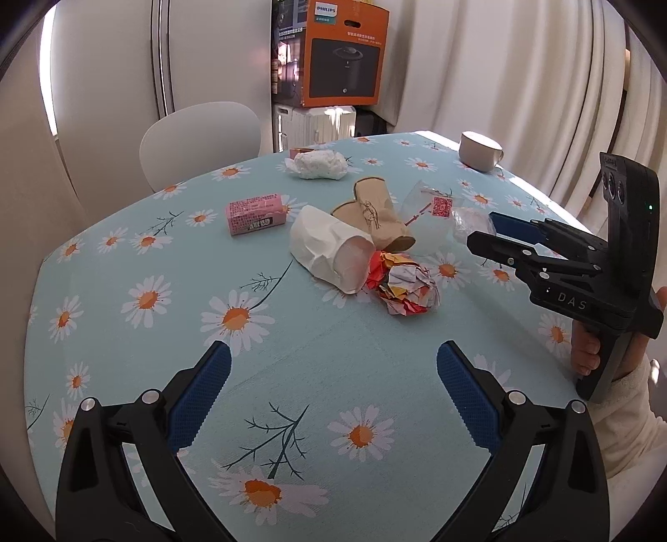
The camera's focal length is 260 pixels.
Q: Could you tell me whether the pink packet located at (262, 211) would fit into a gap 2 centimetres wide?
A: No.
